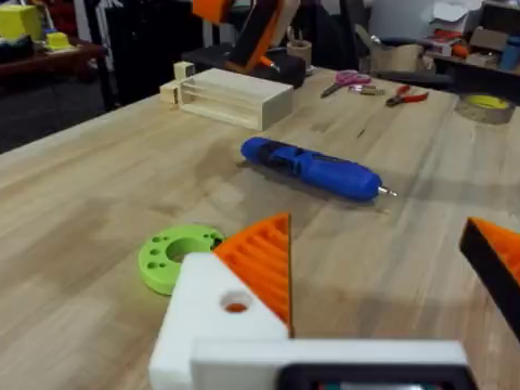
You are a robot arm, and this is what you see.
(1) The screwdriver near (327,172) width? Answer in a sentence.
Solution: It measures about 4.1 cm.
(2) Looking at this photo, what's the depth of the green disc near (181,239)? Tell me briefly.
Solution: Estimated at 40.5 cm.
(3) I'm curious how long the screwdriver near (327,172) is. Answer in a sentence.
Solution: It's about 22.6 cm long.
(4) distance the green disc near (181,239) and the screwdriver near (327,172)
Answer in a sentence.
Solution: The distance is about 20.4 cm.
